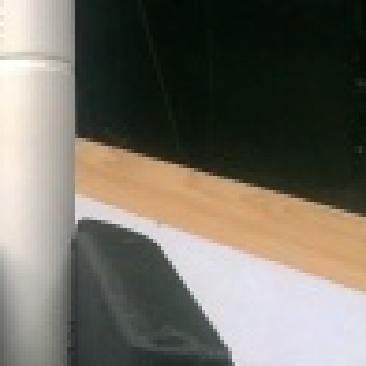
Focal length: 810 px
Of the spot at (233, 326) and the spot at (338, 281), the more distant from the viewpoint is the spot at (338, 281).
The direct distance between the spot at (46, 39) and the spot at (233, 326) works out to 32.6 centimetres.
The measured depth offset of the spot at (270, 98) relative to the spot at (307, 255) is 119.5 centimetres.
